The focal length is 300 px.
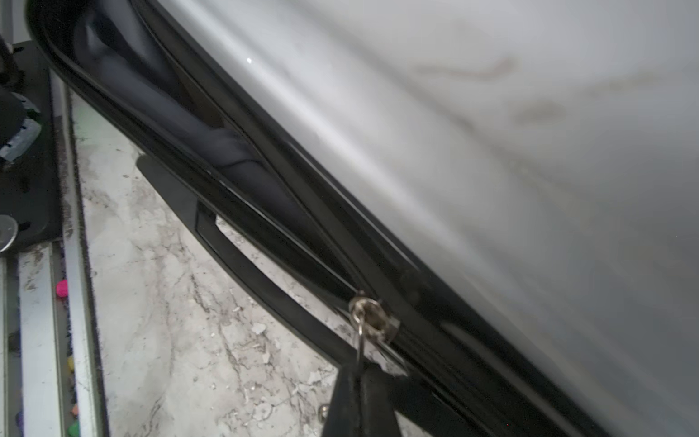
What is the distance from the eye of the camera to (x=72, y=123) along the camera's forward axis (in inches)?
10.51

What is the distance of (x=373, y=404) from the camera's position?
7.6 cm

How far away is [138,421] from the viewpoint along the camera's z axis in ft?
0.622

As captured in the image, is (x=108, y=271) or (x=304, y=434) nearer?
(x=304, y=434)

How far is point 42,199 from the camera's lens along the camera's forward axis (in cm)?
22.7

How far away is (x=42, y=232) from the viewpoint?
21.9cm

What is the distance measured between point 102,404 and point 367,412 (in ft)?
0.681

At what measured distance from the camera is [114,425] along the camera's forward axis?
189mm

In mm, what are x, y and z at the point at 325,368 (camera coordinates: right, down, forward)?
(-15, 91, 201)

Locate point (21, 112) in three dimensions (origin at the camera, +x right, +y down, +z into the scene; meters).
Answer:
(-0.260, -0.078, 0.239)

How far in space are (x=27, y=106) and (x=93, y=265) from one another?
5.67 inches

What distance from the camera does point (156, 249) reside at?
0.746ft

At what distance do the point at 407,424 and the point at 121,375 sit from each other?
0.606 feet

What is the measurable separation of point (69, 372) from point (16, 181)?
0.144m

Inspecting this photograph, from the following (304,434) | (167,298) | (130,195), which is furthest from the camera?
(130,195)

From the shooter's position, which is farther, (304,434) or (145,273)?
(145,273)

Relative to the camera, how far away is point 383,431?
69 mm
